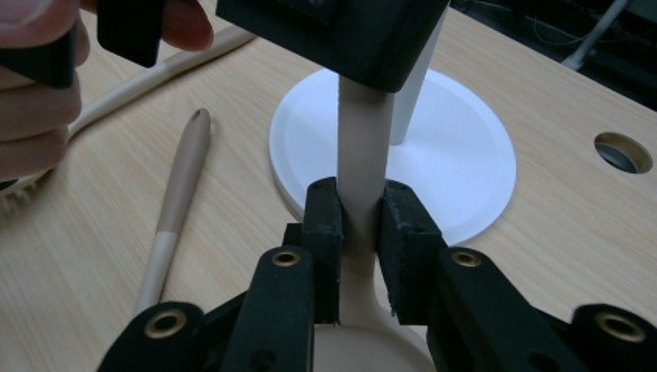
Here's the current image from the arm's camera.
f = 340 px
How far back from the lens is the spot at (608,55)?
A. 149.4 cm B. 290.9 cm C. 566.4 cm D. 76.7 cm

A

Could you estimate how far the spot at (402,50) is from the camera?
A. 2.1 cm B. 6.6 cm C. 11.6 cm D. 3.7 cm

B

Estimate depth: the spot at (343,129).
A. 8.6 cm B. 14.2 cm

A

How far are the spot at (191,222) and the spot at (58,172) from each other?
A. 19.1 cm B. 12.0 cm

B

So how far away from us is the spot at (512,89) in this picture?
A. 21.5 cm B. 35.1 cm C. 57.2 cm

B

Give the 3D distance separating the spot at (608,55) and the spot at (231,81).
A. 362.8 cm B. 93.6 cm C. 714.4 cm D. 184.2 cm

D

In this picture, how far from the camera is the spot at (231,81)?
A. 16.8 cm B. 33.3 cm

B

